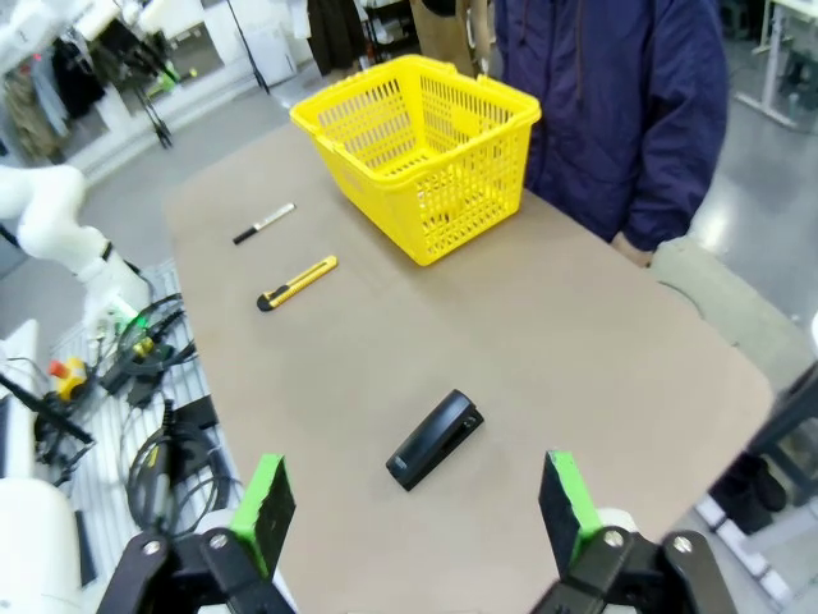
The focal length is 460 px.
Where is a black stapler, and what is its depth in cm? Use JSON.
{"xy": [453, 421], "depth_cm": 47.1}
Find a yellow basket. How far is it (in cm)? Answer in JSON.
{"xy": [422, 143], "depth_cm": 85.8}
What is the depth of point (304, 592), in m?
0.43
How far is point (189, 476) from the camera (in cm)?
70.3
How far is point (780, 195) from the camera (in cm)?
179.2
